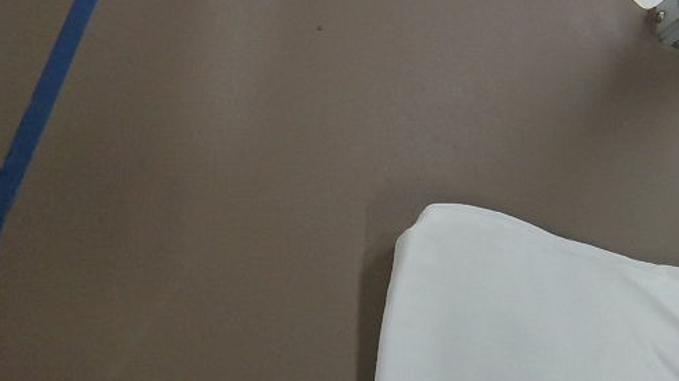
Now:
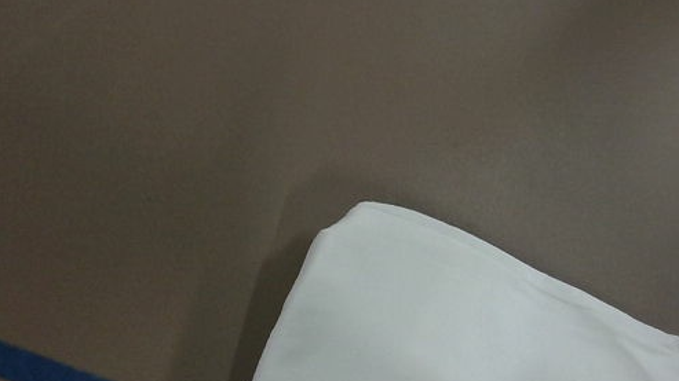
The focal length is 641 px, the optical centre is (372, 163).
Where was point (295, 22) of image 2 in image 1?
[346, 243]
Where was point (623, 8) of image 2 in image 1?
[600, 151]
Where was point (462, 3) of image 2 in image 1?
[473, 185]
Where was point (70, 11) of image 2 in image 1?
[169, 288]
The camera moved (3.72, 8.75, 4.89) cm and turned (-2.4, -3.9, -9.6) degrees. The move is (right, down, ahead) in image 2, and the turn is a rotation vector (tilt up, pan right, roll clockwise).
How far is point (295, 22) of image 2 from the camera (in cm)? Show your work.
In image 1: (346, 243)
Lens distortion: small
With the camera's turn undone = (346, 243) rotated by (2.4, 3.9, 9.6) degrees = (379, 214)
Parallax in y = 214 − 22 = 192 px
Pixels from centre = 214 − 163 = 51 px
Depth = (focal length × move down − pixels from centre × move ahead) ÷ parallax = (641 × 8.75 − 51 × 4.89) ÷ 192 = (5608.75 − 249.39) ÷ 192 = 5359.36 ÷ 192 = 27.9 cm
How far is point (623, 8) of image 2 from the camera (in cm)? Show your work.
In image 1: (600, 151)
Lens distortion: small
With the camera's turn undone = (600, 151) rotated by (2.4, 3.9, 9.6) degrees = (651, 167)
Parallax in y = 167 − 8 = 159 px
Pixels from centre = 167 − 163 = 4 px
Depth = (focal length × move down − pixels from centre × move ahead) ÷ parallax = (641 × 8.75 − 4 × 4.89) ÷ 159 = (5608.75 − 19.56) ÷ 159 = 5589.19 ÷ 159 = 35.2 cm
